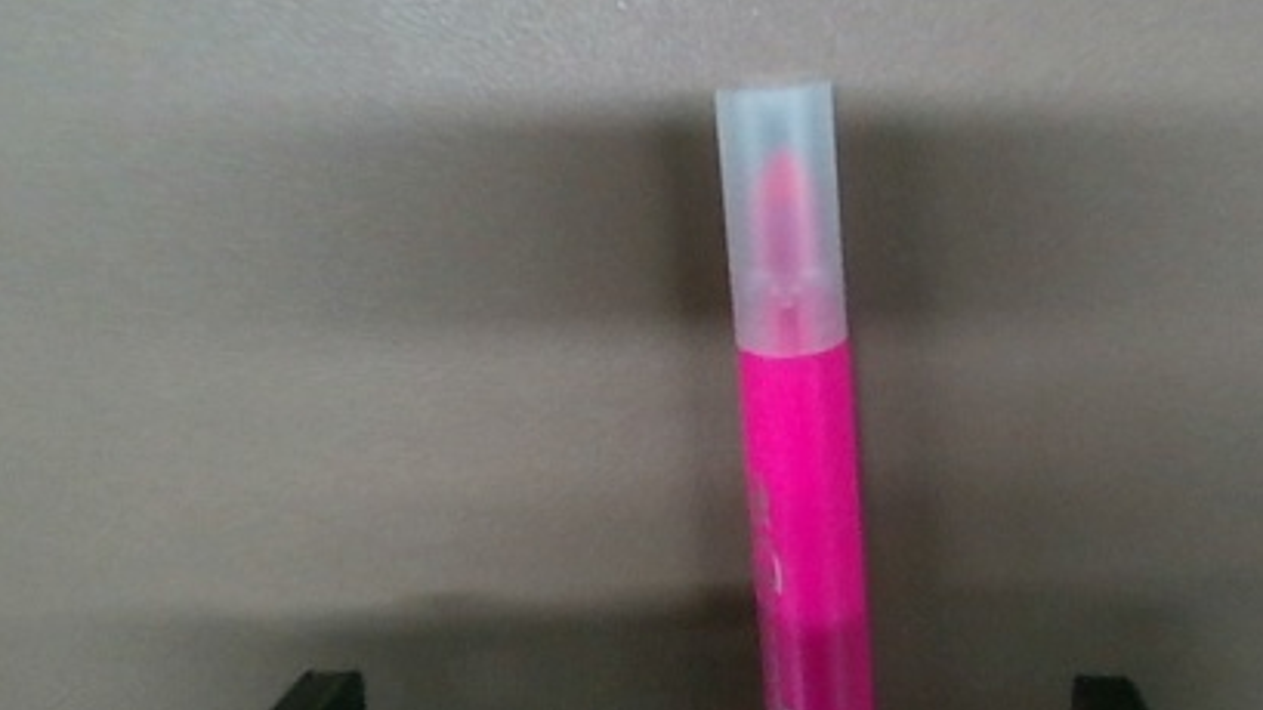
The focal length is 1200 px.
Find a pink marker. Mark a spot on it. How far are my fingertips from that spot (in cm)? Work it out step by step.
Where the fingertips would meet: at (721, 703), depth ≈ 16.4 cm
Pink marker: at (804, 643), depth ≈ 16.8 cm
Forward = object depth - fingertip depth = 16.8 - 16.4 = 0.4 cm
Right of the fingertips ≈ 1.1 cm
Down from the fingertips ≈ -0.7 cm
Distance = √(forward² + right² + down²) = √(0.4² + 1.1² + (-0.7)²) = 1.4 cm
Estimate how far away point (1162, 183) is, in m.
0.169
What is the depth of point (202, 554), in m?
0.169
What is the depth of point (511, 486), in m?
0.171
